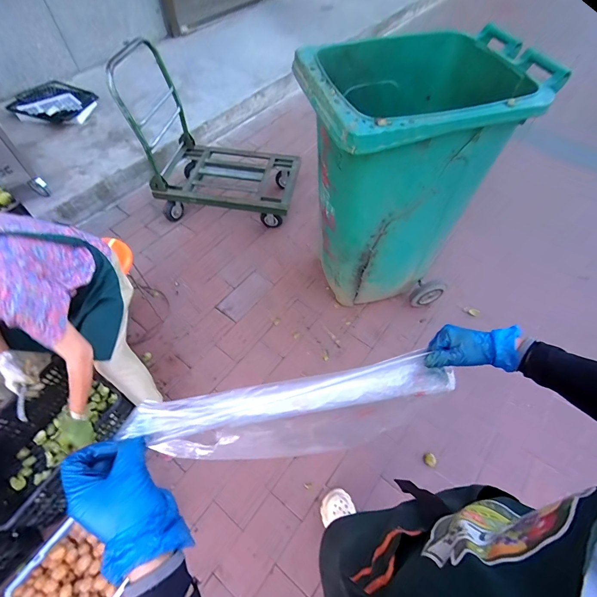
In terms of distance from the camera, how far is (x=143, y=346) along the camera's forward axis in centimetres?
152.7

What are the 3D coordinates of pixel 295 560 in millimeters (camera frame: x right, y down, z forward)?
(-11, 887, 1116)

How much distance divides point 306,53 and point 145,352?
1352 millimetres

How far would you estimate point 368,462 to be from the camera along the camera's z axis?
4.160ft

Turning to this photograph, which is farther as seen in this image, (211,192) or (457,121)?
(211,192)

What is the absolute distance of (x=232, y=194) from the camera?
6.108ft

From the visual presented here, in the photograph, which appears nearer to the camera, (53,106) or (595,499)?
(595,499)

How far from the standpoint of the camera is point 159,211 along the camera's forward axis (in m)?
2.07

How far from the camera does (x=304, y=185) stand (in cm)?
182.6

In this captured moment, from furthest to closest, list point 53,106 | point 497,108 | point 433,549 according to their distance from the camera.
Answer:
point 53,106
point 497,108
point 433,549

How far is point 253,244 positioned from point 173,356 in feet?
2.46

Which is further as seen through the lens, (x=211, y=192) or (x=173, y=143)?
(x=173, y=143)

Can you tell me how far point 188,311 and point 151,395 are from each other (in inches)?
20.48

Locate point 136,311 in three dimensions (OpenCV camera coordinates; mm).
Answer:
(-767, 60, 1554)

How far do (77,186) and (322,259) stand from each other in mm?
1507

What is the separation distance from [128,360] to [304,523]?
0.84 meters

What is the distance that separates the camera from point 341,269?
1.44m

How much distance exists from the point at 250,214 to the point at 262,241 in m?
0.17

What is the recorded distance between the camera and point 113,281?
1.12 m

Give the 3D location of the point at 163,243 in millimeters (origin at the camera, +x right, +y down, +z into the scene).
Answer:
(-778, -318, 1894)

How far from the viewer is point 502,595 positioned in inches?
8.36

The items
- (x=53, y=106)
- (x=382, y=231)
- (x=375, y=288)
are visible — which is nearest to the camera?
(x=382, y=231)

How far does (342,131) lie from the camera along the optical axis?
0.84 metres
